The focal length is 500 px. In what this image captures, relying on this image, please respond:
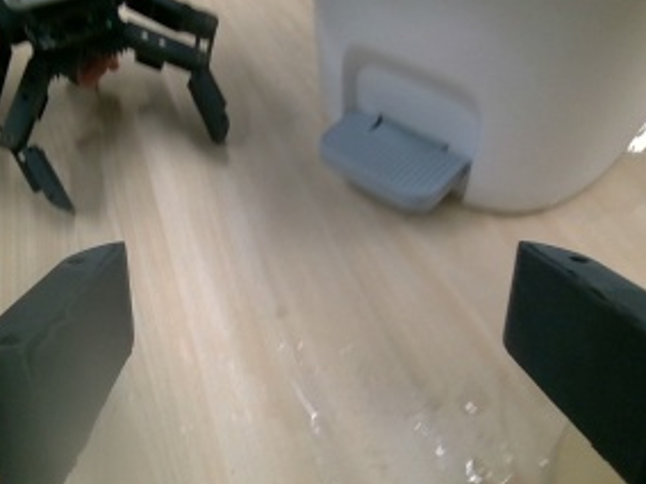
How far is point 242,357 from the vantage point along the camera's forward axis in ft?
0.701

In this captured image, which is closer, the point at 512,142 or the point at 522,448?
the point at 522,448

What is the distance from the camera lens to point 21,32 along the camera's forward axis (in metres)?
0.237

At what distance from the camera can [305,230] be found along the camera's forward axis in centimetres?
25.6

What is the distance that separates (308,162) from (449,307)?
0.116 m

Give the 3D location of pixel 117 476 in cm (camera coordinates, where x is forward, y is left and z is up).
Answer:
(18.5, 8.0, -9.1)

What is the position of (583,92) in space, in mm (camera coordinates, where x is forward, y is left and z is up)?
(194, -97, 56)

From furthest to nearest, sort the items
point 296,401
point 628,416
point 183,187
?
point 183,187, point 296,401, point 628,416

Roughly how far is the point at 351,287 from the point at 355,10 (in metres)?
0.122

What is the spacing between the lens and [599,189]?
26.7 cm

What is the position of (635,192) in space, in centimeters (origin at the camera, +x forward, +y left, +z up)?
(26.6, -15.8, 2.5)

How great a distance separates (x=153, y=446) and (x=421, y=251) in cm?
14.9

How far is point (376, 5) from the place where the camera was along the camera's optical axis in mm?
202

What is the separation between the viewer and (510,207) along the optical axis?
0.823ft

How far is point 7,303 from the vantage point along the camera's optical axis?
9.12 inches

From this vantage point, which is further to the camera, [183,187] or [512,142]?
[183,187]

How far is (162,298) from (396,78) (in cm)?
15.1

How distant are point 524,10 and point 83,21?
0.675ft

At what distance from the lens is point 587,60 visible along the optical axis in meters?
0.182

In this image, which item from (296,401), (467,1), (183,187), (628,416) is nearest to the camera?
(628,416)

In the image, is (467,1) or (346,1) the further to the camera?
(346,1)

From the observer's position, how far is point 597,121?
0.212m

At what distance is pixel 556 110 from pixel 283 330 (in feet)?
0.469
